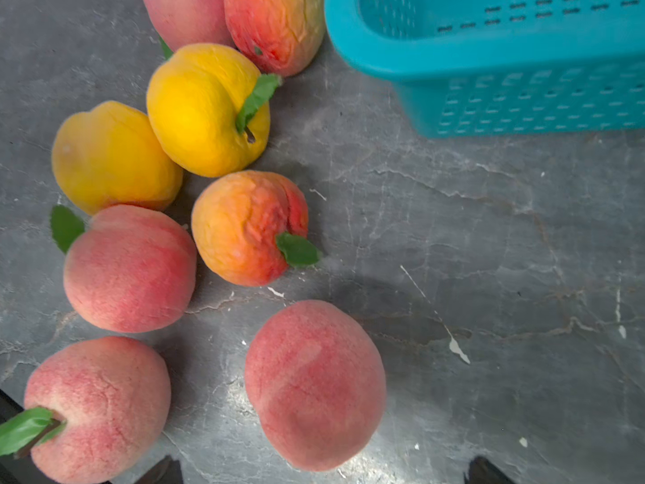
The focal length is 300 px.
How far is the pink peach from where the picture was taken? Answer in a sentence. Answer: The camera's distance to the pink peach comes out to 130 mm.
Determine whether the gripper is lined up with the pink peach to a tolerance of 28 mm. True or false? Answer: true
